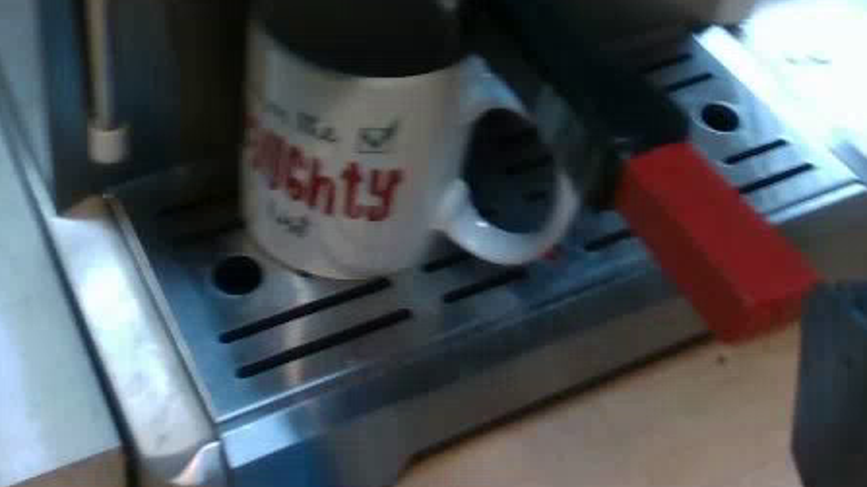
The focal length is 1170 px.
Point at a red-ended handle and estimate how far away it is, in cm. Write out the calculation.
Location: (747, 280)
Edge pixels: (646, 151), (781, 323)
Size in the image = sqrt((781 - 646)^2 + (323 - 151)^2) = 219 px
Real size: about 4.8 cm
Depth = focal length * real size / size in the image = 1170 * 4.8 / 219 = 25.6 cm
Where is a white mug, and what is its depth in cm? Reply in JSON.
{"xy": [355, 134], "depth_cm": 37.1}
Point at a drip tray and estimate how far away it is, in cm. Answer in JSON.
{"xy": [328, 383], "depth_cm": 38.7}
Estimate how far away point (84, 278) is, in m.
0.416
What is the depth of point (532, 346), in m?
0.413
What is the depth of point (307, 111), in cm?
37.0
